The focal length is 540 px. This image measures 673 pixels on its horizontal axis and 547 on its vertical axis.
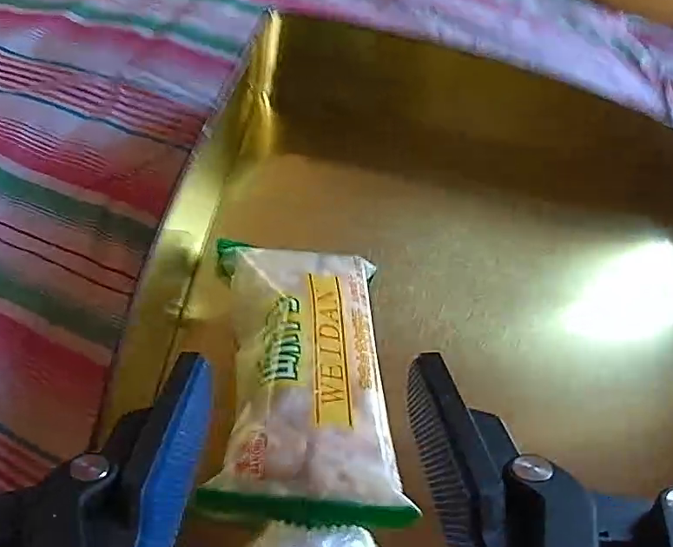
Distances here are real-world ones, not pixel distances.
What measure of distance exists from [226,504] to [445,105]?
0.21 metres

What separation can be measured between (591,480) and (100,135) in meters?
0.27

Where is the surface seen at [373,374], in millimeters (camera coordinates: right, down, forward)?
(12, 32, 168)

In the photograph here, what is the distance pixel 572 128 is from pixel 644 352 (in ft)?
0.40

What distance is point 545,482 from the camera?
0.08 m

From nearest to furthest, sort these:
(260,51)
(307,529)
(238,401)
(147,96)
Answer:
(307,529)
(238,401)
(260,51)
(147,96)

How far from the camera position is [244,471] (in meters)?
0.15

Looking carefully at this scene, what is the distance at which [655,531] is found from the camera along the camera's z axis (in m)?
0.07

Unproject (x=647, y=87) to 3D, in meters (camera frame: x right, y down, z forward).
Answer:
(0.248, -0.140, 0.351)

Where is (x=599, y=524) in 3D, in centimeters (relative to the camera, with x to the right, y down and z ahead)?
(4.2, 4.1, 7.2)

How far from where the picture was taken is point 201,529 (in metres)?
0.16

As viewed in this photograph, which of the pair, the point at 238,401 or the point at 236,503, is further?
the point at 238,401

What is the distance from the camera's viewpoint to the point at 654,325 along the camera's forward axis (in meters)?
0.23

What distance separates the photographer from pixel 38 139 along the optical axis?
0.734ft

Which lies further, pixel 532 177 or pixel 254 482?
pixel 532 177

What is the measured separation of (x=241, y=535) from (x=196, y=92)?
0.21 m

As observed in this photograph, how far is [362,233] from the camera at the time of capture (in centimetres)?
22.8

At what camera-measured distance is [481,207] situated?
0.816 ft

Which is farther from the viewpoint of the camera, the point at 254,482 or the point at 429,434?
the point at 254,482

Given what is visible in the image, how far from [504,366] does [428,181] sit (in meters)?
0.10

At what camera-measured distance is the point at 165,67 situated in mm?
263

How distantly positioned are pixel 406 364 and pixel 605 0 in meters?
0.90

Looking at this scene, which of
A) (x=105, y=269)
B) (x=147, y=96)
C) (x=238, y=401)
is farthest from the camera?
(x=147, y=96)
